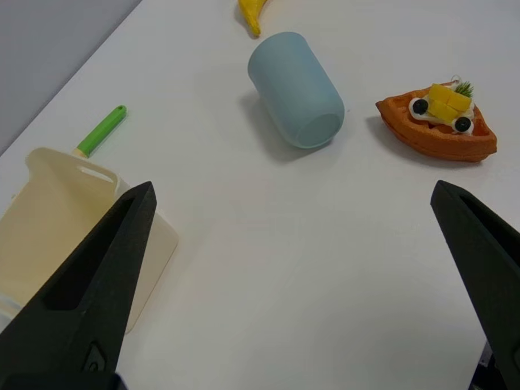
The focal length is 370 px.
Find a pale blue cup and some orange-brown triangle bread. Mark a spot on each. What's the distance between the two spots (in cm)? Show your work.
Pale blue cup: pixel (299, 95), depth ≈ 34.2 cm
Orange-brown triangle bread: pixel (433, 140), depth ≈ 33.5 cm
Difference in the image plane ≈ 12.9 cm
Depth difference = 34.2 - 33.5 = 0.7 cm
Straight-line distance = √(difference in the image plane² + depth difference²) = √(12.9² + 0.7²) = 12.9 cm
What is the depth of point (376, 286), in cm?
31.8
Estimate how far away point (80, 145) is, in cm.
43.9
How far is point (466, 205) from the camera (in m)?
0.105
